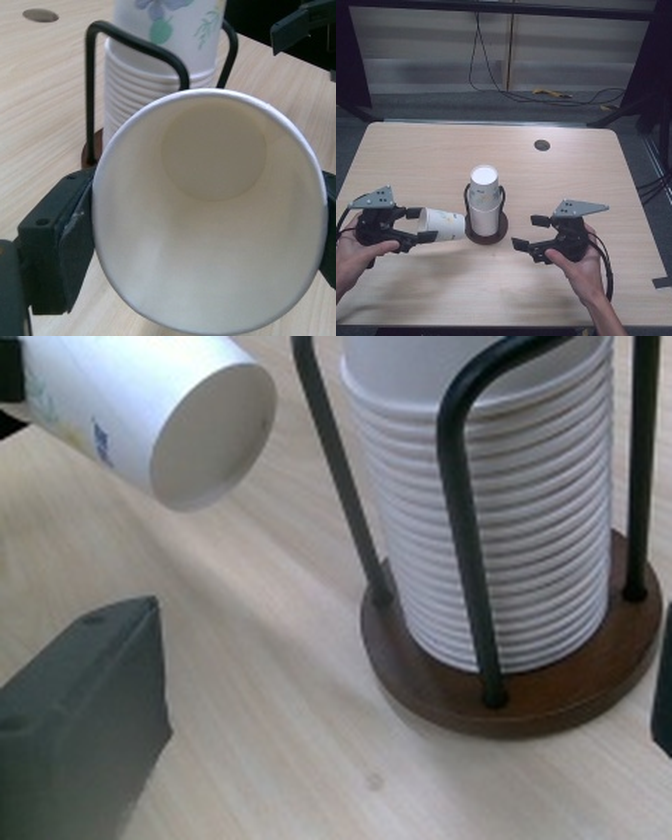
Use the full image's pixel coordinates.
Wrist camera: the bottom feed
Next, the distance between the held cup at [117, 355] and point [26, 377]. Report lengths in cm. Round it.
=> Straight line: 4 centimetres.
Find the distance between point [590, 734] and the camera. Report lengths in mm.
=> Approximately 207 millimetres.
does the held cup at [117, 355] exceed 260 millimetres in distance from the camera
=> No
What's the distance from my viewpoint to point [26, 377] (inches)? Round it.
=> Approximately 8 inches.
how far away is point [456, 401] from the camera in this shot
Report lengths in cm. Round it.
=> Somewhere near 14 centimetres.
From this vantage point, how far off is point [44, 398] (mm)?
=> The camera is 202 millimetres from point [44, 398].
